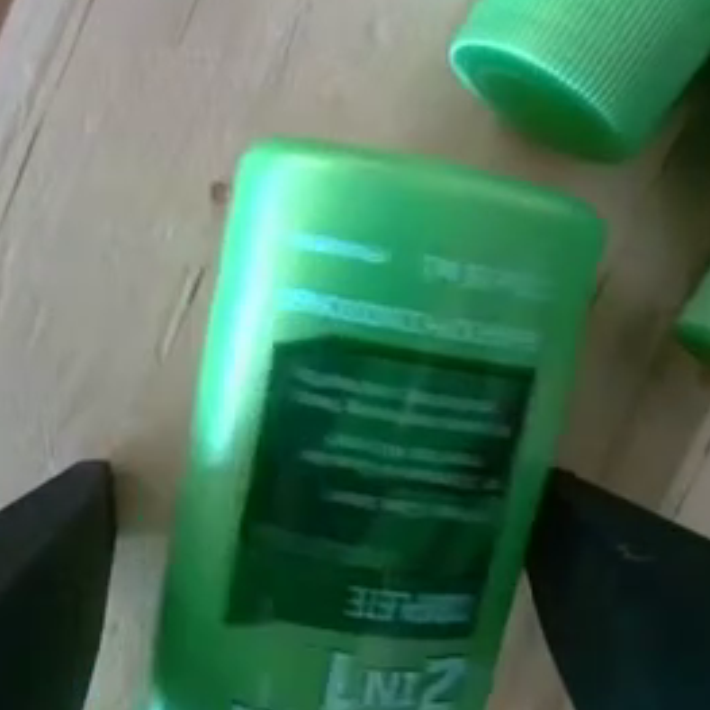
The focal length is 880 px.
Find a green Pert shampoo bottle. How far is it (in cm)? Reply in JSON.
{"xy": [406, 279], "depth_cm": 7.8}
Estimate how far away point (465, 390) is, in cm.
8.0
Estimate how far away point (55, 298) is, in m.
0.103
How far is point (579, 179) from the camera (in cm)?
10.3
